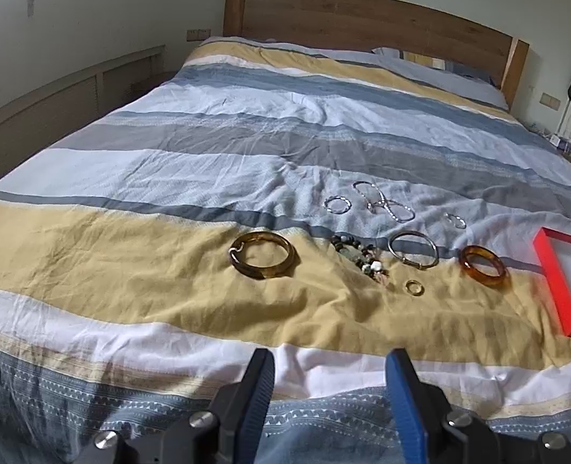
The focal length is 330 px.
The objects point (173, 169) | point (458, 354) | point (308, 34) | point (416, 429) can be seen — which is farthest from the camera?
point (308, 34)

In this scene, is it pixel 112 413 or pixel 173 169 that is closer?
pixel 112 413

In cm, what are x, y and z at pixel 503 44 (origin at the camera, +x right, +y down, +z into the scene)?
(125.5, -121.2, 145.8)

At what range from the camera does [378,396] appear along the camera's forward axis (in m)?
0.231

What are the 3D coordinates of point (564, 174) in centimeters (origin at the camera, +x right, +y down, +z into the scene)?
(90.5, -22.8, 79.2)

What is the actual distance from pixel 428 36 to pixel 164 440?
6.910ft

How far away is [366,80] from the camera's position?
4.446 feet

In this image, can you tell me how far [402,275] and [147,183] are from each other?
0.406m

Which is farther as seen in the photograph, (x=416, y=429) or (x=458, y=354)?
(x=458, y=354)

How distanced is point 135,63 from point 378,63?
1405 millimetres

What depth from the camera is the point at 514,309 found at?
34.4 centimetres

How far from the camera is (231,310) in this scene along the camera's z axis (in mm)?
314

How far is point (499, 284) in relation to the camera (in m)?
0.379

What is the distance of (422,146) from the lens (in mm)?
744

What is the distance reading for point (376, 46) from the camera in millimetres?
1671

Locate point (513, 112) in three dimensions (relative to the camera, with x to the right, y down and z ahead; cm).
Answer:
(148.2, -86.5, 172.8)

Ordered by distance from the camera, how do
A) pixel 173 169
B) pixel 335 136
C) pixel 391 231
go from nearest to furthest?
pixel 391 231 < pixel 173 169 < pixel 335 136

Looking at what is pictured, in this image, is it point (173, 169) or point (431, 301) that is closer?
point (431, 301)

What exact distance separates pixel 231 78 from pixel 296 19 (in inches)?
33.06

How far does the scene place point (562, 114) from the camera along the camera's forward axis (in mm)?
1610

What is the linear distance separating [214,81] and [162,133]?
1.965 feet

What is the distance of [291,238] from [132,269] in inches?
7.78

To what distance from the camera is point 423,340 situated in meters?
0.285
